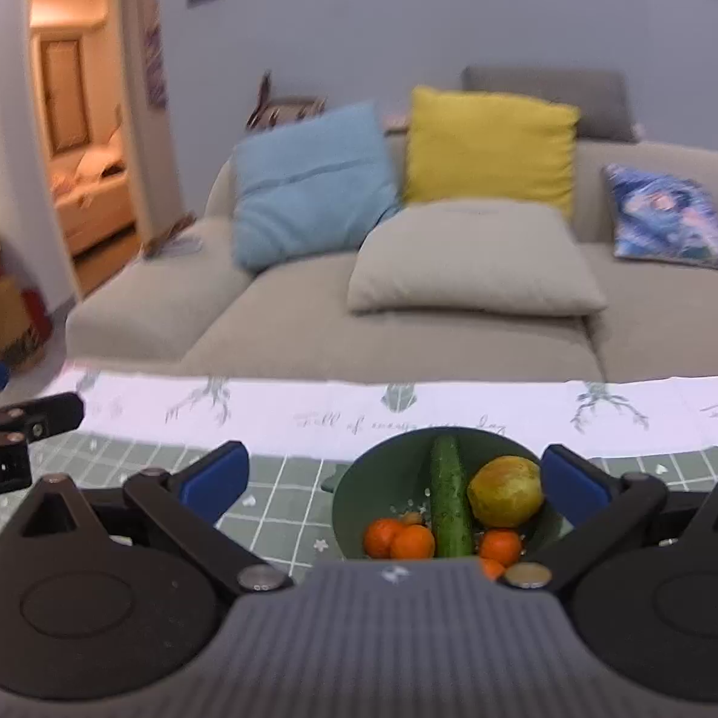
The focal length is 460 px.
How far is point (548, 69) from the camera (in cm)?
114.3
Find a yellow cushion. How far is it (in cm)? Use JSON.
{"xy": [474, 145], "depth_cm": 107.7}
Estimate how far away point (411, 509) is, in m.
0.458
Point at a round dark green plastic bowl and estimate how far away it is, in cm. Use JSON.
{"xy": [387, 481], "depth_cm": 44.5}
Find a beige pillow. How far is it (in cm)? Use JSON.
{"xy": [477, 254], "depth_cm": 80.3}
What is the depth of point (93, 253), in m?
3.022
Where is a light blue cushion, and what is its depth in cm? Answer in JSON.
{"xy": [316, 183], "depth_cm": 110.1}
